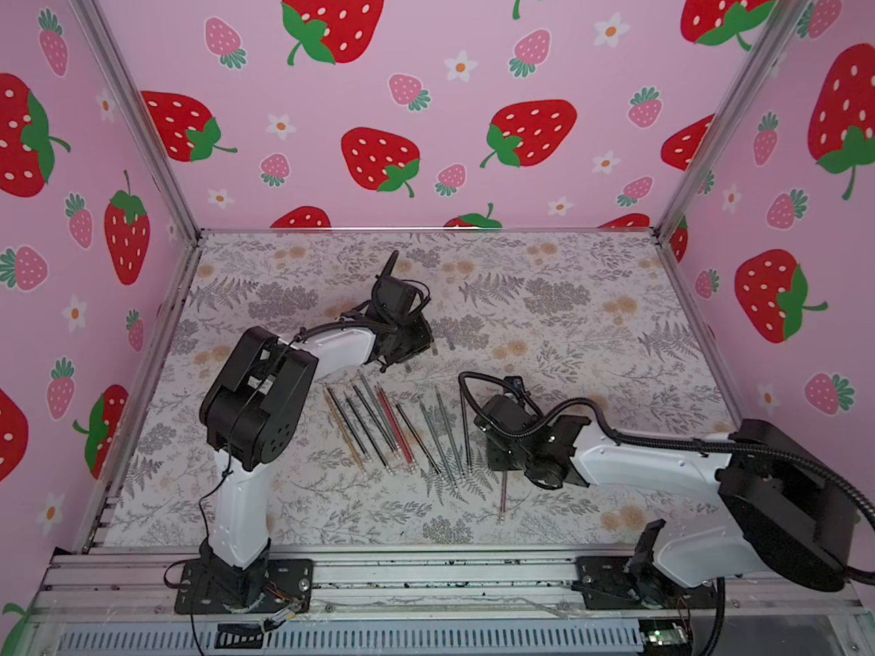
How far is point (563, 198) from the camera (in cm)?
121.1
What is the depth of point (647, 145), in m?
1.094
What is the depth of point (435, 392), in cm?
96.4
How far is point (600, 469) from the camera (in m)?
0.586
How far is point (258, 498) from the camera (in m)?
0.609
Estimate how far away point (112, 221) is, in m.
0.950
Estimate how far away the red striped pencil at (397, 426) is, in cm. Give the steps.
Opposite edges: (379, 387), (415, 466)
Physical span ~ 16.3 cm
Apparent span = sqrt((415 - 379)**2 + (466 - 387)**2) = 87 px
Focal length ~ 500 px
Depth = focal length * physical span / apparent span = 500 * 16.3 / 87 = 93.7 cm
